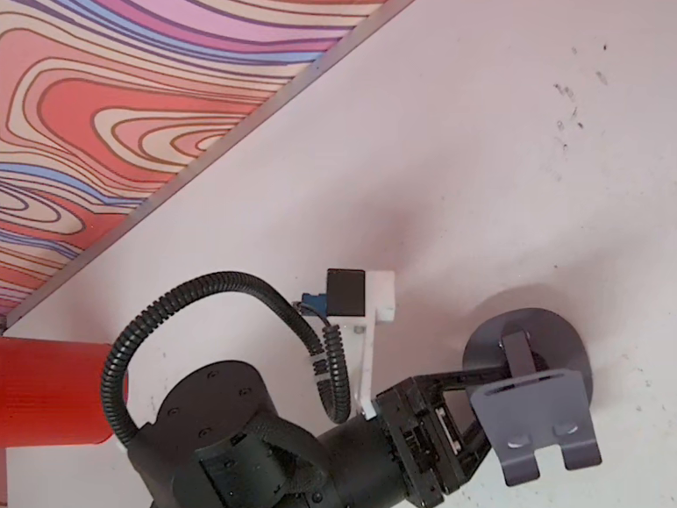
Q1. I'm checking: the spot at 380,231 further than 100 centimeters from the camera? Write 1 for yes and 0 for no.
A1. 0

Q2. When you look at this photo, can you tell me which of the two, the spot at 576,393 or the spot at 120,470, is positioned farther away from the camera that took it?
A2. The spot at 120,470

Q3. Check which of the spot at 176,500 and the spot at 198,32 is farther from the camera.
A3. The spot at 198,32

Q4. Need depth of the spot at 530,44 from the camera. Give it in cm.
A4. 45.7 centimeters

